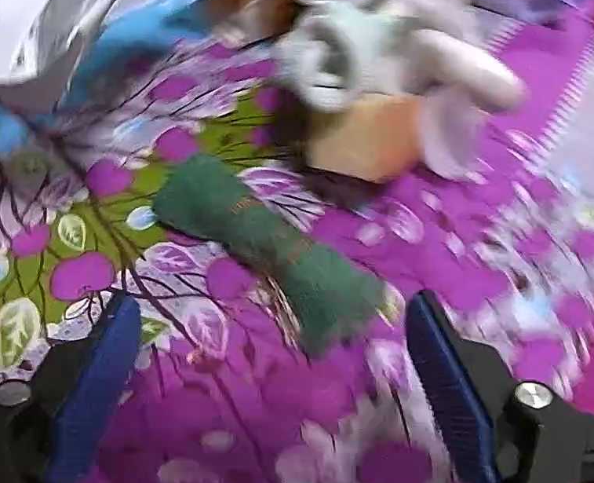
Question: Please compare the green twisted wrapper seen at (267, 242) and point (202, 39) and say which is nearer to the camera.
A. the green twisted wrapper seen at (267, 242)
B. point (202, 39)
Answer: A

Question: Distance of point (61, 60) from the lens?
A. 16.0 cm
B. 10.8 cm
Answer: A

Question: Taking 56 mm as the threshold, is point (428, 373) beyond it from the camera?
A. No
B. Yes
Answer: B

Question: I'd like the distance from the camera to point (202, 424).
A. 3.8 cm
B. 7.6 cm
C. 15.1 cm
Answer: C

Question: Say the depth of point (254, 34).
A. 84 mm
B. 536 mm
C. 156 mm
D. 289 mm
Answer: D

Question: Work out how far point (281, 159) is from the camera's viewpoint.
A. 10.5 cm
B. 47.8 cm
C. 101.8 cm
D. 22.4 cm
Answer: D

